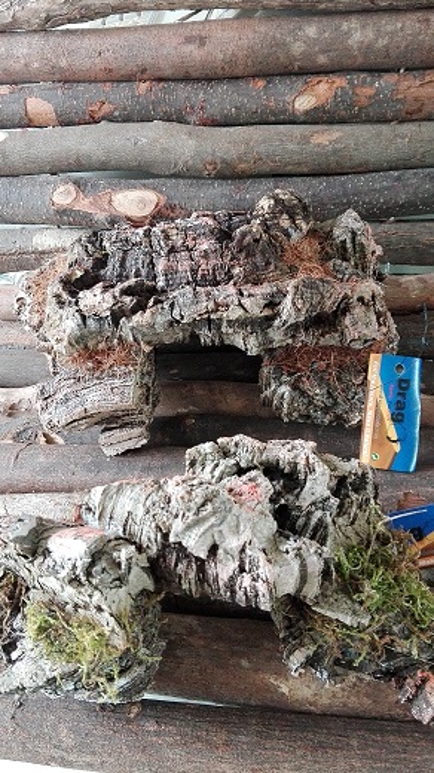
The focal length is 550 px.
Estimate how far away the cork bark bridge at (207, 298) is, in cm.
51.9
